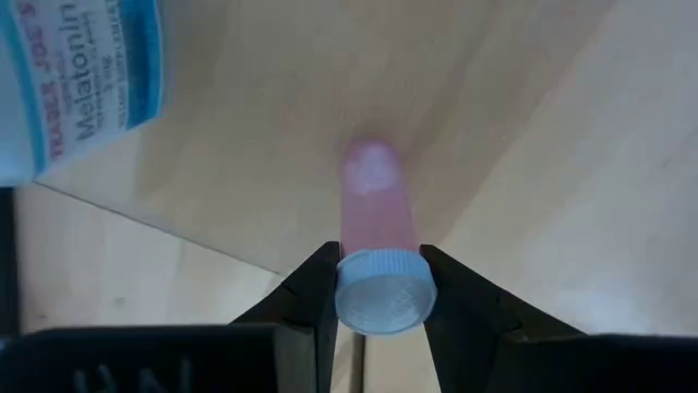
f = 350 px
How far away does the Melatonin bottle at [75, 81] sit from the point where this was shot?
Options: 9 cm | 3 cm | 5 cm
9 cm
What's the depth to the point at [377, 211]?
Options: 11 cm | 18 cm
11 cm
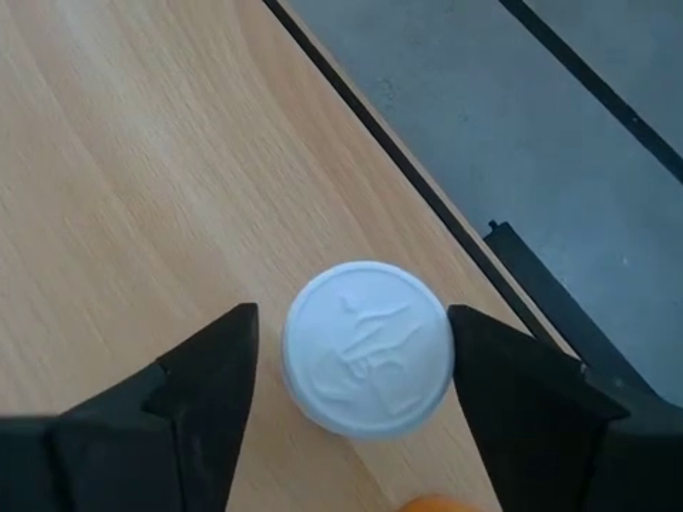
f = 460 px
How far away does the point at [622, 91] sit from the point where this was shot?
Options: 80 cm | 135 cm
135 cm
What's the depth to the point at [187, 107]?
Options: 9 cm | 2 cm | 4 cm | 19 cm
19 cm
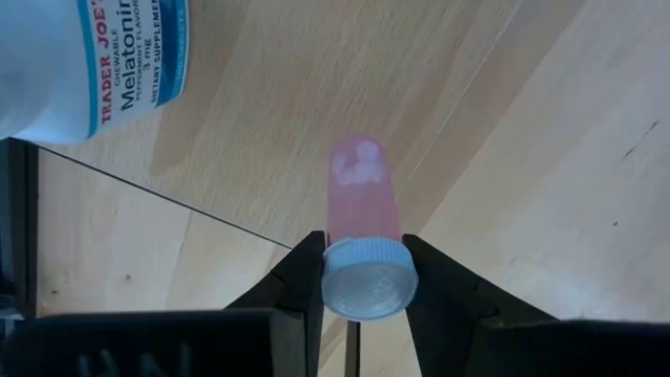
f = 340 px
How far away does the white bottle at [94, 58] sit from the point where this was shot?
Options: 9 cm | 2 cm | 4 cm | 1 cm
9 cm
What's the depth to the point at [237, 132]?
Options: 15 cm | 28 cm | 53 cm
15 cm
